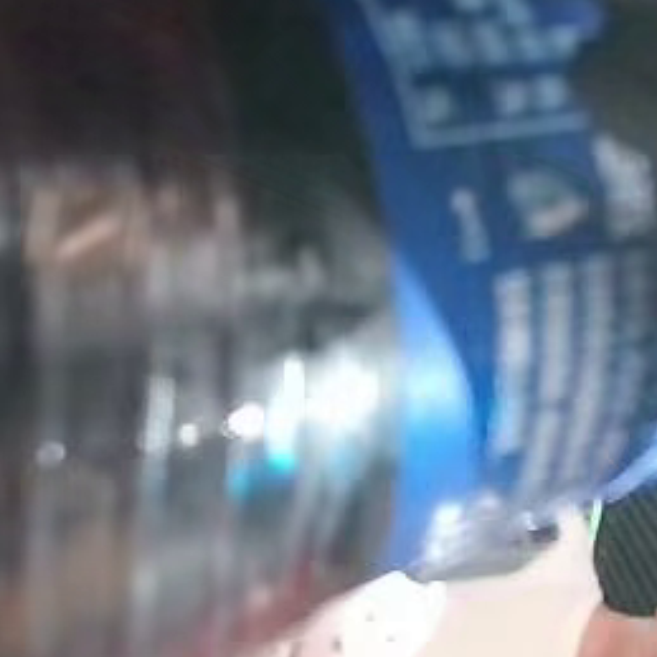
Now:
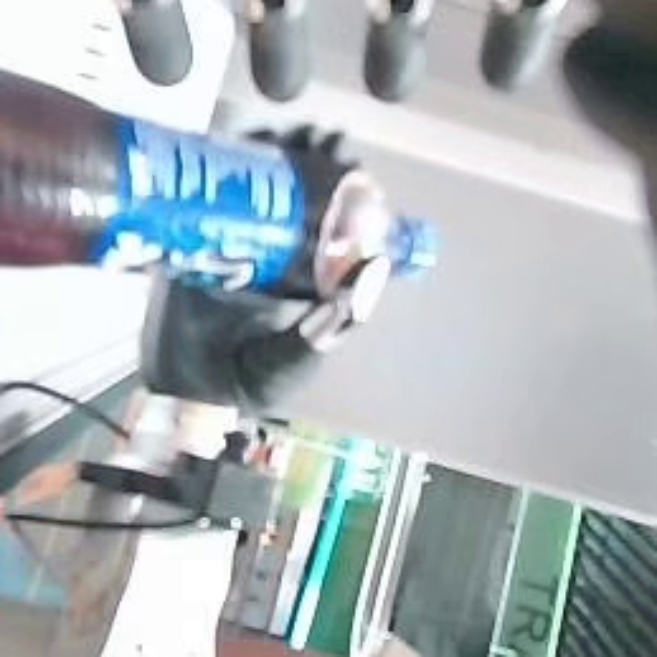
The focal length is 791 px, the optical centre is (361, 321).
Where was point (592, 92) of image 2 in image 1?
on the gripper
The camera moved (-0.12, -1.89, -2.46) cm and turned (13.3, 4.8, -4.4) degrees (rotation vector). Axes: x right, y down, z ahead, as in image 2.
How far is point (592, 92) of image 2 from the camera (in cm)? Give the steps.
Match in image 1: it moves with the camera, so can't triangulate
Depth ≈ 7.0 cm
